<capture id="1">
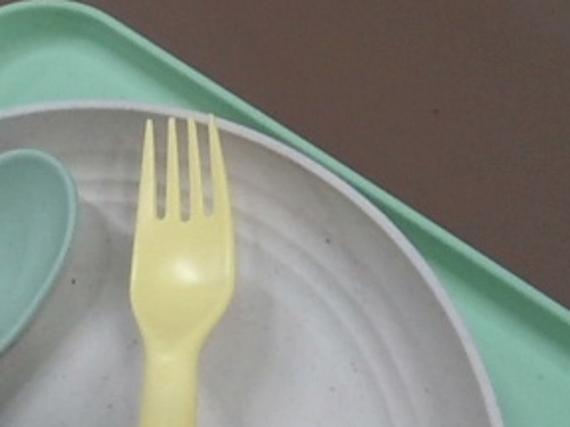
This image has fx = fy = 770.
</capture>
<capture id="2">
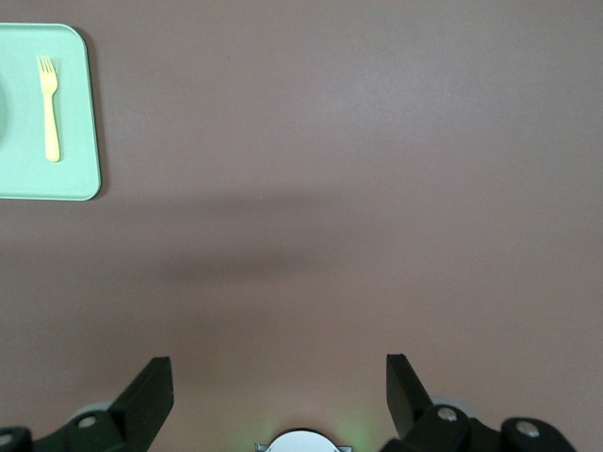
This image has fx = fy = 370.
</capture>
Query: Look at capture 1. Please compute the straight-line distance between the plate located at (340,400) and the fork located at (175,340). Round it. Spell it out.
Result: Five centimetres
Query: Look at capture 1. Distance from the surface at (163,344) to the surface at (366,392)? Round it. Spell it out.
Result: Six centimetres
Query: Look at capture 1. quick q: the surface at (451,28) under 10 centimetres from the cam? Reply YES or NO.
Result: NO
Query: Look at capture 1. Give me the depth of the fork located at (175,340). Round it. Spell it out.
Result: Seventeen centimetres
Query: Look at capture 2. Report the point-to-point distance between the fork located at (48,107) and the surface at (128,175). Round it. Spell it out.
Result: Sixteen centimetres
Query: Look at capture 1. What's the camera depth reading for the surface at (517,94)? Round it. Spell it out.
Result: Twenty-four centimetres
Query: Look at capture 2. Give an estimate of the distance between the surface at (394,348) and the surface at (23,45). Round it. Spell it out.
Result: Seventy-seven centimetres
